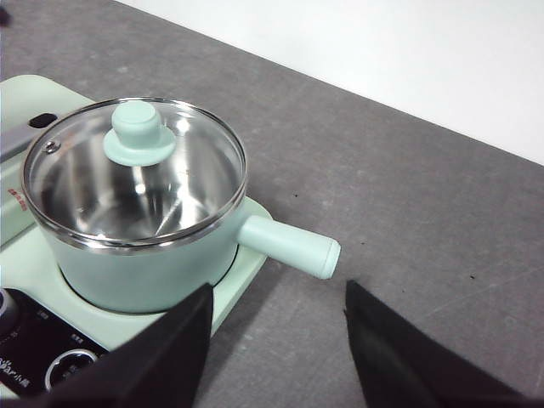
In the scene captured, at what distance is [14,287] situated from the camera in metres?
0.301

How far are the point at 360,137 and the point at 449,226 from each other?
7.68 inches

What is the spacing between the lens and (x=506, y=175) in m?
0.588

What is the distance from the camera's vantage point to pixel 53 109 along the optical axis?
40.8 cm

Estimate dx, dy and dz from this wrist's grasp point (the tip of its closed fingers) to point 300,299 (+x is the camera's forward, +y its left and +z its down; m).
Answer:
(0.270, -0.021, 0.070)

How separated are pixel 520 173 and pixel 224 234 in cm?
52.4

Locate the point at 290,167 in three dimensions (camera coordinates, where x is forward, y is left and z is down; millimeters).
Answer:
(531, -16, -48)

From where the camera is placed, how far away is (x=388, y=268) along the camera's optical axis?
0.436m

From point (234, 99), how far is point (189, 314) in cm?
56.7

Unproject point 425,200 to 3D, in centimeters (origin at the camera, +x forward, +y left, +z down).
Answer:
(52.4, -20.0, -0.3)

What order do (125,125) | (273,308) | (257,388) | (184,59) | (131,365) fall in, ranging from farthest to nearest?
(184,59) → (273,308) → (257,388) → (125,125) → (131,365)

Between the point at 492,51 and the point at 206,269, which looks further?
the point at 492,51

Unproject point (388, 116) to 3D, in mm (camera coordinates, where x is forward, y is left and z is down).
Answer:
(657, -188, -147)

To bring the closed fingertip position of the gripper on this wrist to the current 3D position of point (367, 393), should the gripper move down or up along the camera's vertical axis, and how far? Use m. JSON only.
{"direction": "down", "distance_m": 0.021}

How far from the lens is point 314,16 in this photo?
0.648m

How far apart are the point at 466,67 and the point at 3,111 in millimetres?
608

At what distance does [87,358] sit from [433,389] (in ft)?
0.828

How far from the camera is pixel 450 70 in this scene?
599 mm

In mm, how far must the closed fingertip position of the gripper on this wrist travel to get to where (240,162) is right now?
191

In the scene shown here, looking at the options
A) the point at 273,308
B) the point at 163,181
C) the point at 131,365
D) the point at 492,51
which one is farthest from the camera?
the point at 492,51

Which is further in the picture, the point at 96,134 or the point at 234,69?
the point at 234,69

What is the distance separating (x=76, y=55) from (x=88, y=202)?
0.490 metres

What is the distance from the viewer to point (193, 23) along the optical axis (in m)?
0.772

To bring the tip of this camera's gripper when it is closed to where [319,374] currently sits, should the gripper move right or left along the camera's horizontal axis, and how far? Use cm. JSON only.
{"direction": "right", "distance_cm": 3.5}

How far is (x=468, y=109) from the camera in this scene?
62.2 cm

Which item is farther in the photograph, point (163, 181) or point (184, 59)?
point (184, 59)

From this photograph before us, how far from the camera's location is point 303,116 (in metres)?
0.623
